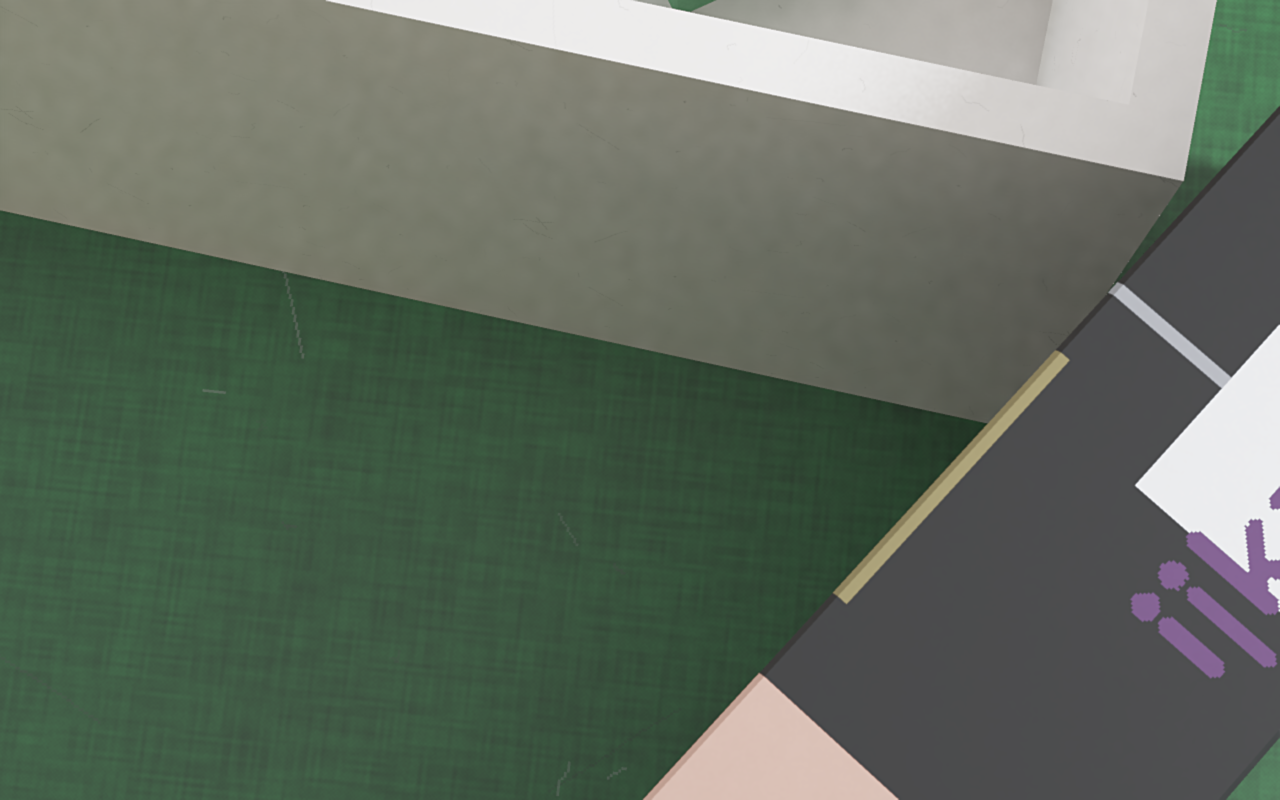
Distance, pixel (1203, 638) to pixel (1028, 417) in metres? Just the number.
0.036
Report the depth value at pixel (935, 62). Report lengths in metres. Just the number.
0.551
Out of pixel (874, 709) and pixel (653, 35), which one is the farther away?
pixel (653, 35)
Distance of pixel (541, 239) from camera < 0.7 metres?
Yes.
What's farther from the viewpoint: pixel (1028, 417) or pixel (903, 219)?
pixel (903, 219)
